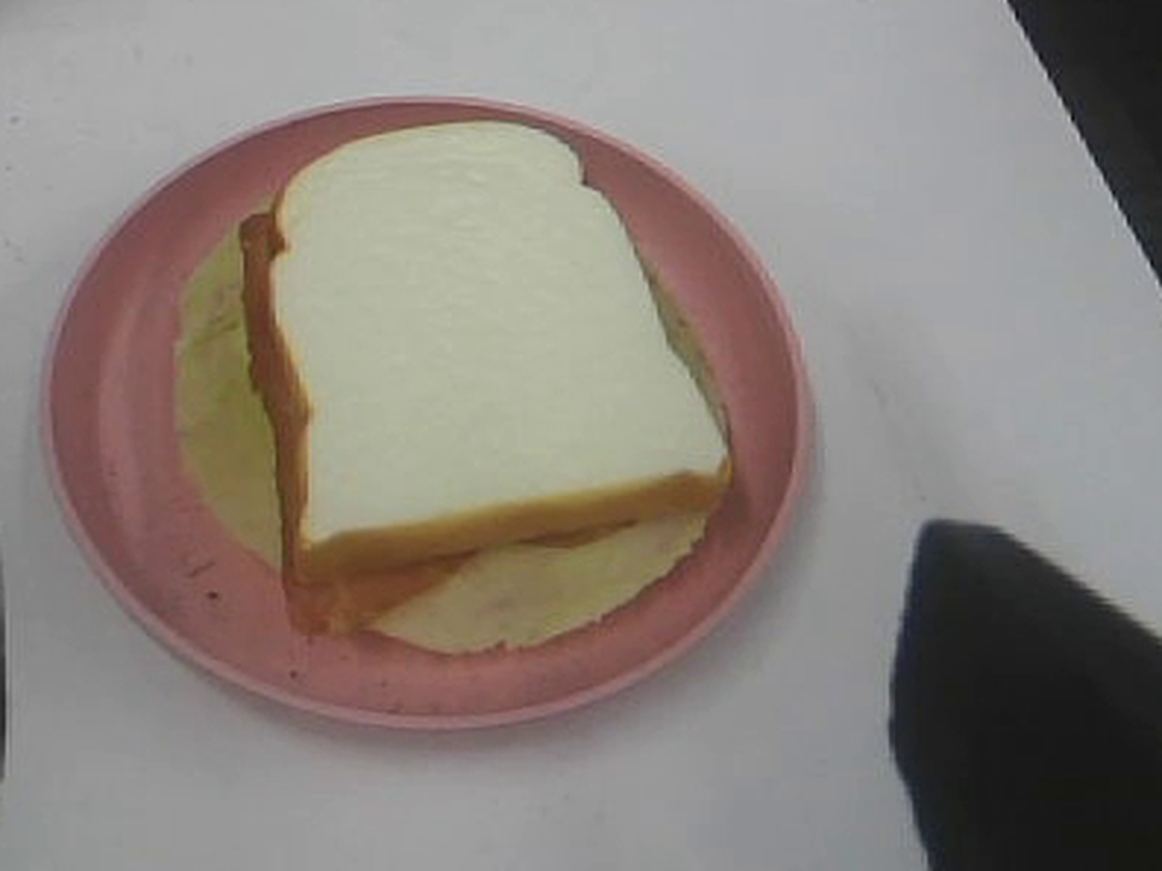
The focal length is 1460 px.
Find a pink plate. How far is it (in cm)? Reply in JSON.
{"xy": [168, 558], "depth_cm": 38.2}
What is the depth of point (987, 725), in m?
0.105
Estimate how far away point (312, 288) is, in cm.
38.7
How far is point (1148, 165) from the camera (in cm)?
151.5
